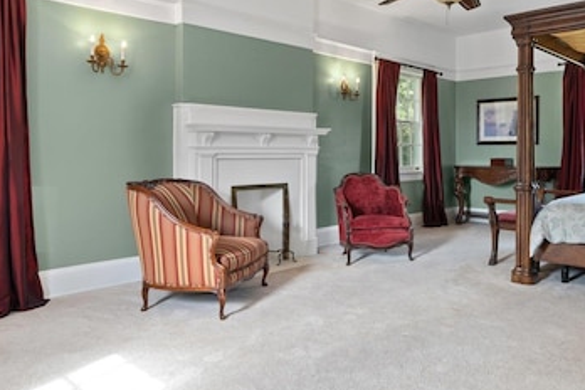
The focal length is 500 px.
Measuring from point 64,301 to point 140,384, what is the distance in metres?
1.82

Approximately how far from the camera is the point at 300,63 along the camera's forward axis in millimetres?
5664

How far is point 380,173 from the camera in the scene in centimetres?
659

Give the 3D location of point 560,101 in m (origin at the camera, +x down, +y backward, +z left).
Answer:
(-1.36, -6.72, -3.93)

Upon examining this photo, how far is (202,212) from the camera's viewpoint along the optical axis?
441 centimetres

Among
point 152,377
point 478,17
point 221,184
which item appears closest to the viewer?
point 152,377

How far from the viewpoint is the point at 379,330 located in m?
3.23

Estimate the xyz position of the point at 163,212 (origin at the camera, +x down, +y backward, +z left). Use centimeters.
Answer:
(11, -375, 87)

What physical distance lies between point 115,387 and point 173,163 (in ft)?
8.39

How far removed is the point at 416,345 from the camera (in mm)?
2947

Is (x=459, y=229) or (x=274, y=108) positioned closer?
(x=274, y=108)

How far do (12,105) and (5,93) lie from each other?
0.09m

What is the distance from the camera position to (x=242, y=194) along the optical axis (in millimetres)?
5443

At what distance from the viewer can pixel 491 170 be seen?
23.2 feet

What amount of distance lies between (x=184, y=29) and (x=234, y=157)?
4.25ft

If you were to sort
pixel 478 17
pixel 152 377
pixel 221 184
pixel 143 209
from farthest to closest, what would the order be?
1. pixel 478 17
2. pixel 221 184
3. pixel 143 209
4. pixel 152 377

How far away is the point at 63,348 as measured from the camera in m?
3.25

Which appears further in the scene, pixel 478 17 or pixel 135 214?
pixel 478 17

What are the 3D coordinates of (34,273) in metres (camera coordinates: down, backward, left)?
(0.56, -4.17, 1.88)

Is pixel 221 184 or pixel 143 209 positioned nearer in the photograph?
pixel 143 209

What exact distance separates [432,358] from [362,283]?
1.66 metres

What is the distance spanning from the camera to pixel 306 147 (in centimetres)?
568

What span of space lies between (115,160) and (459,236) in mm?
4260
